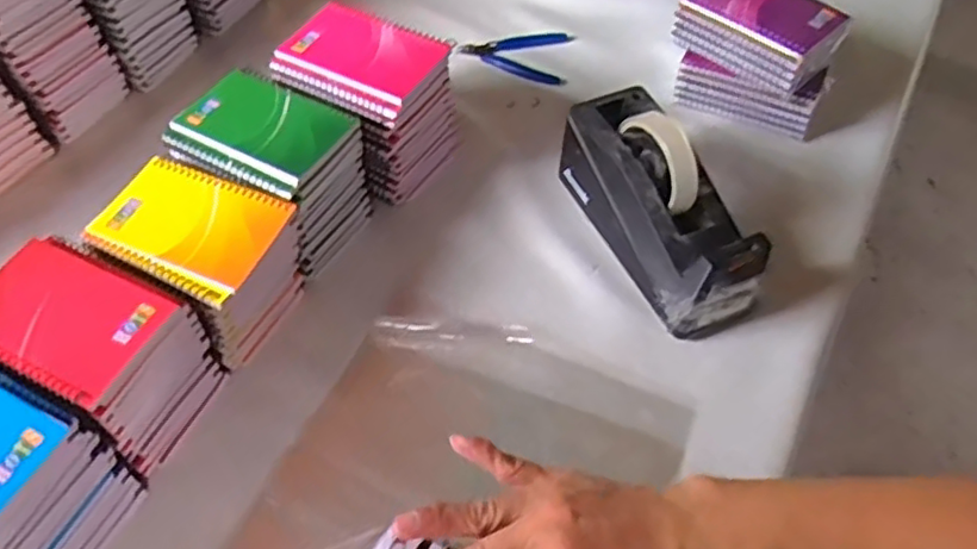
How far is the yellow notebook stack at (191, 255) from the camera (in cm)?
56.2
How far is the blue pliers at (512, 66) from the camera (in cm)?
81.0
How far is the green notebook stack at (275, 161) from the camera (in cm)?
61.3
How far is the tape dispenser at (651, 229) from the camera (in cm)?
59.9
